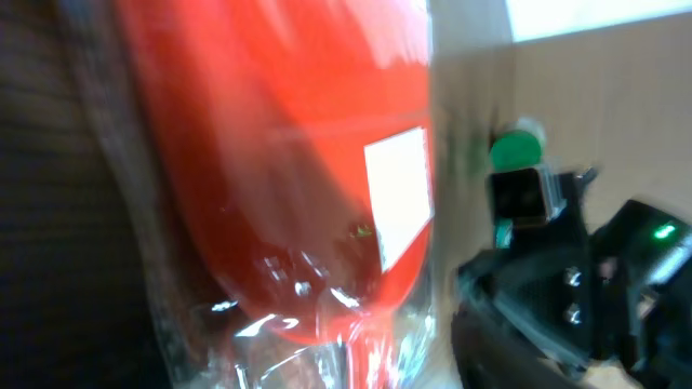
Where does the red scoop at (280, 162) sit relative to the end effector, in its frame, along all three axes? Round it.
To get to the red scoop at (280, 162): 3 cm left, 2 cm up and 6 cm forward.
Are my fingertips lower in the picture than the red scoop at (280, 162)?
Yes.
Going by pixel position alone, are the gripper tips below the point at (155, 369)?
No.
